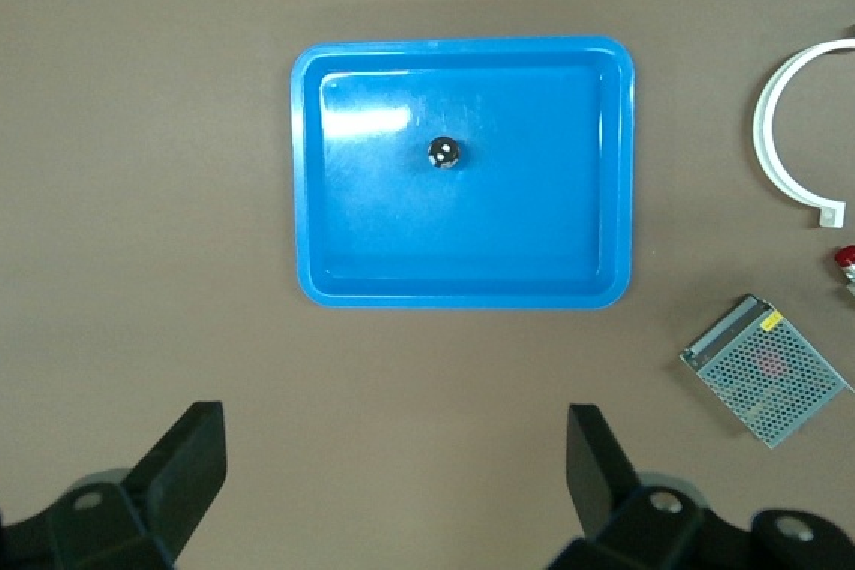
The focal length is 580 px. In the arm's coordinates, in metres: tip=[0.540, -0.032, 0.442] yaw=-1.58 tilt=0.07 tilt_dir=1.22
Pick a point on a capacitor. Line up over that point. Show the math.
Capacitor: pixel (446, 150)
Spot straight below the gripper: (451, 248)
Error right in the picture ≈ -0.003 m
Error up in the picture ≈ 0.099 m
Picture right, in the arm's axes = (cos(yaw), sin(yaw)) = (cos(-1.58), sin(-1.58)) = (-0.009, -1.000)
Picture up, in the arm's axes = (-sin(yaw), cos(yaw)) = (1.000, -0.009)
Move = error right × picture right + error up × picture up = -0.003 × (-0.009, -1.000) + 0.099 × (1.000, -0.009) = (0.099, 0.002) m
New position = tip + move = (0.540, -0.032) + (0.099, 0.002) = (0.639, -0.030) m
Length of the move = √(0.099² + 0.002²) = 0.099 m
Lined up before the move (within 0.02 m)? 0.099 ≥ 0.02, so no
